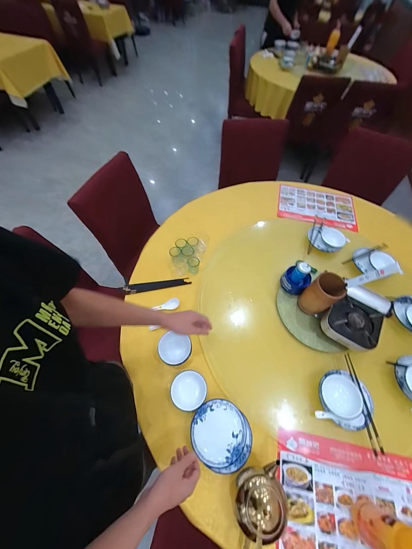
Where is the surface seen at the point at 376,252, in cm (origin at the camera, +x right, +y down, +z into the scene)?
(77.4, -10.1, 96.9)

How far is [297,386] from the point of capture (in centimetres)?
72.0

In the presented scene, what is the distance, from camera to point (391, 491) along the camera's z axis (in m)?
0.598

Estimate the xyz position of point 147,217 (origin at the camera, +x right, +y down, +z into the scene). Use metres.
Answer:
(-0.327, -0.318, 1.197)

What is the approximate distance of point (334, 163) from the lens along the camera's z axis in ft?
4.930

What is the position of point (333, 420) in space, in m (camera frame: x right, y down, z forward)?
(0.385, 0.442, 0.645)

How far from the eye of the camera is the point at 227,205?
3.830 feet

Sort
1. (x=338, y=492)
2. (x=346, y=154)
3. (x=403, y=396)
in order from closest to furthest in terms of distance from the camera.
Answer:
1. (x=338, y=492)
2. (x=403, y=396)
3. (x=346, y=154)

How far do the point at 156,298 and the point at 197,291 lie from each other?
0.567 ft

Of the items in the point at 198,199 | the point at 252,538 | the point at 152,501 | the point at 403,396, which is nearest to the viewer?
the point at 152,501

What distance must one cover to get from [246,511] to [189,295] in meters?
0.638

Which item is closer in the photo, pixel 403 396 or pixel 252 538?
pixel 252 538

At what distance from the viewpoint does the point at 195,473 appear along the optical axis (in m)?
0.510

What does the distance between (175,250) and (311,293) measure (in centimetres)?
57.1

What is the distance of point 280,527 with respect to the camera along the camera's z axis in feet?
1.589

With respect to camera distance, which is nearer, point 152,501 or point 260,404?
point 152,501

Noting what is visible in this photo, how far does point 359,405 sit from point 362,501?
9.28 inches

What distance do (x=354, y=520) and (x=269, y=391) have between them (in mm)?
356

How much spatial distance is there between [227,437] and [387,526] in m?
0.384

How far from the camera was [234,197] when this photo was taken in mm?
1193

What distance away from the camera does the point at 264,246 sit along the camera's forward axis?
1012 millimetres

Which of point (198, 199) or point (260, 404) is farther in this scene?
point (198, 199)

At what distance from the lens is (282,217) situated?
1157 millimetres
